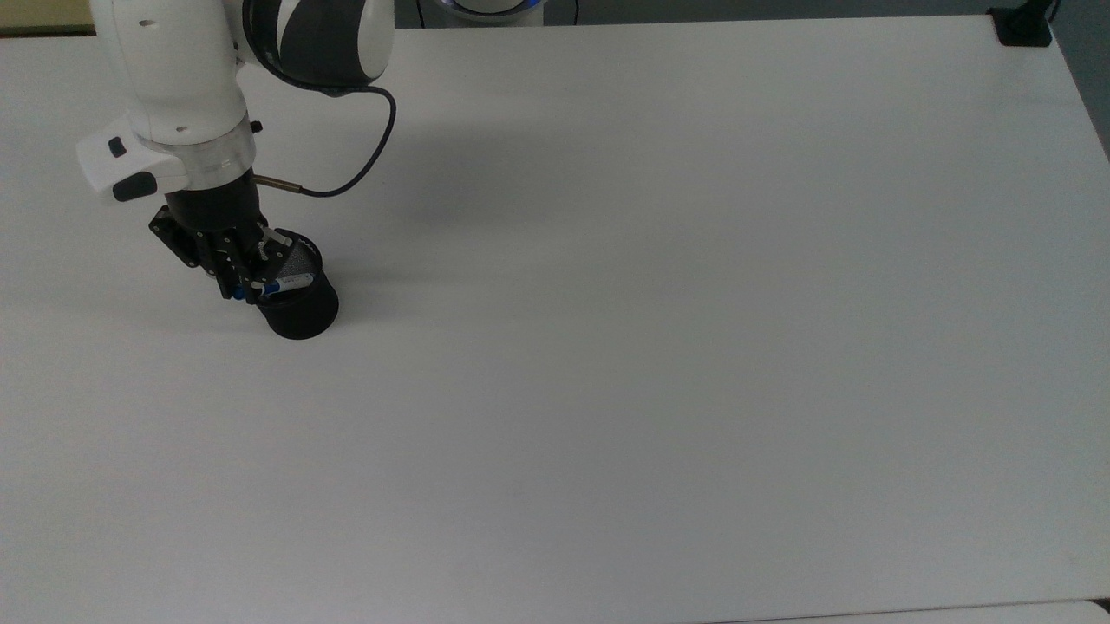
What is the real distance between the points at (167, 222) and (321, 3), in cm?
28.0
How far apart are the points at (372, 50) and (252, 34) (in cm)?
8.9
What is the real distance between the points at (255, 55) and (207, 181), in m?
0.10
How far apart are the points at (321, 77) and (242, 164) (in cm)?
10.4
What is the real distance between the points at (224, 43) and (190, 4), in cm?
4.3
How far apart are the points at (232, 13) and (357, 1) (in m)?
0.10
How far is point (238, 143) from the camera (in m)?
0.61
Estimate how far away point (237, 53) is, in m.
0.61
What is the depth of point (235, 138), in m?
0.60
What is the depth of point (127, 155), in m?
0.59
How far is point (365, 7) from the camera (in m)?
0.57
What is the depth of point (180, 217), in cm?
65.5
